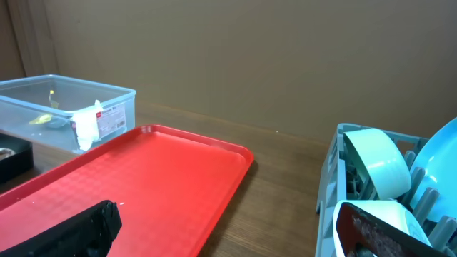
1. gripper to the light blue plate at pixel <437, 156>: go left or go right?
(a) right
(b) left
a
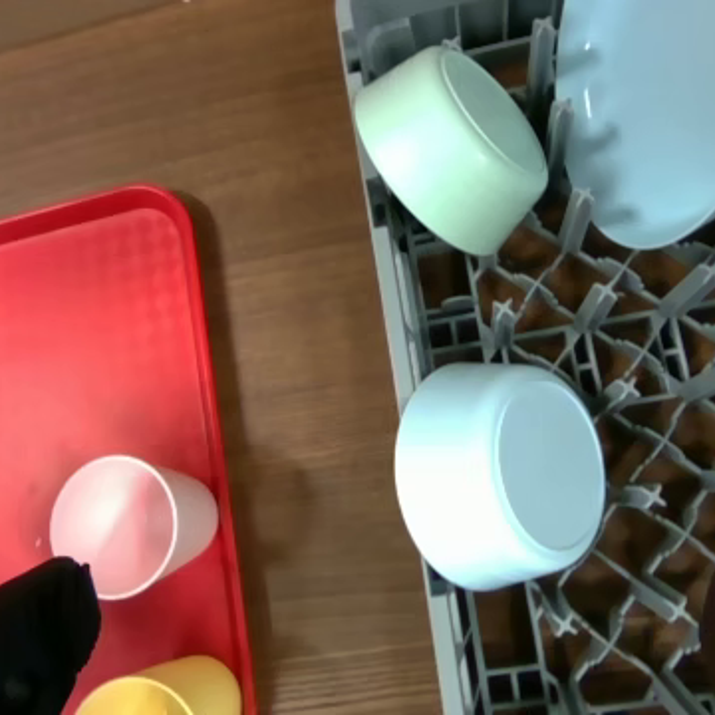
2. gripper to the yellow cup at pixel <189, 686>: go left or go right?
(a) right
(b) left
b
